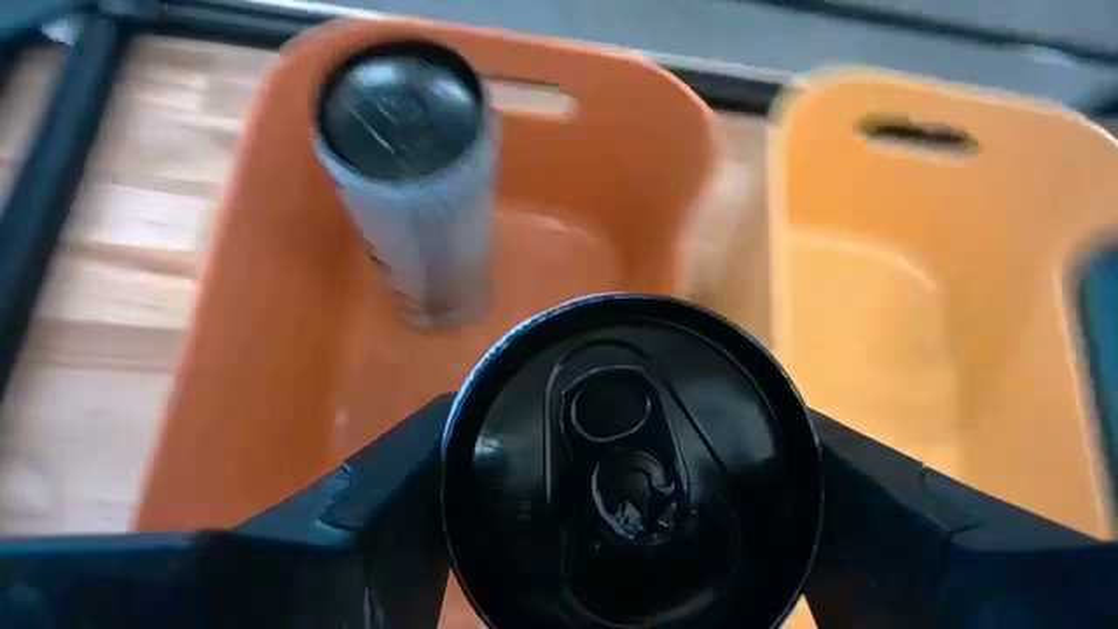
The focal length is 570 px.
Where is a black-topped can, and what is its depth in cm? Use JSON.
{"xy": [406, 131], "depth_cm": 17.2}
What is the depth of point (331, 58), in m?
0.226
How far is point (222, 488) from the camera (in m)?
0.208
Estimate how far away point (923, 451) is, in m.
0.325
